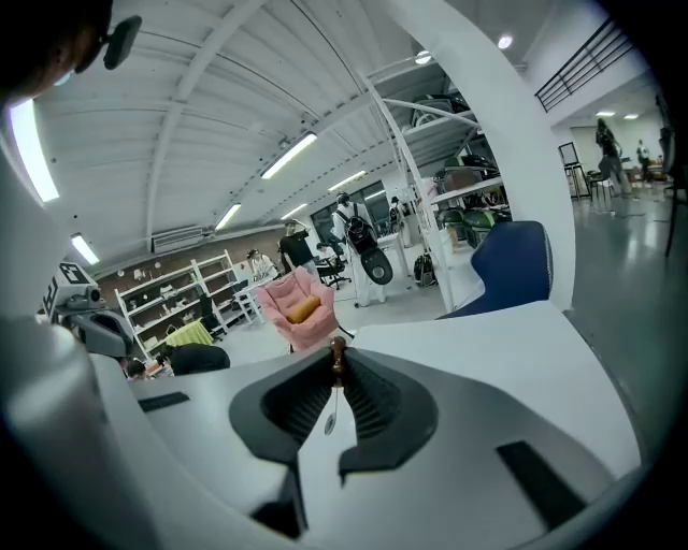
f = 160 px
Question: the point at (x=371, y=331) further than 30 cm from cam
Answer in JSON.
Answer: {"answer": true}

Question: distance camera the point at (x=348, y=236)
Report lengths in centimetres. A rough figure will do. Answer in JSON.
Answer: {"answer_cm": 201}

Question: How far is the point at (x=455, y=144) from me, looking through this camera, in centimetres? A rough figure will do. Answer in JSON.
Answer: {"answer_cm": 103}

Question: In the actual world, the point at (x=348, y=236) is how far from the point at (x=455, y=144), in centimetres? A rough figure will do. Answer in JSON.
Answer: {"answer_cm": 150}

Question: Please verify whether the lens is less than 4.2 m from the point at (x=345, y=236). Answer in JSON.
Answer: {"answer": true}

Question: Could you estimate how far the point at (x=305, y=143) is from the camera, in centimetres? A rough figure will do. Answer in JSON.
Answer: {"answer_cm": 208}

